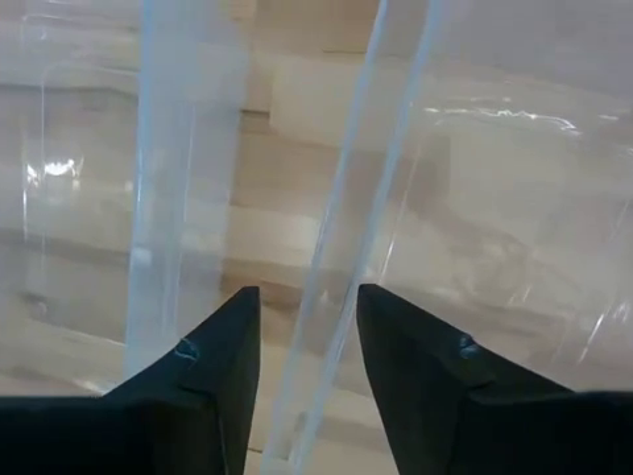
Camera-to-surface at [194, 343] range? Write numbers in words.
seventy-one millimetres
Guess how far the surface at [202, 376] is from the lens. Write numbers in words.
sixty-two millimetres
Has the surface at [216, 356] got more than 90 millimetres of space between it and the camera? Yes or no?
no
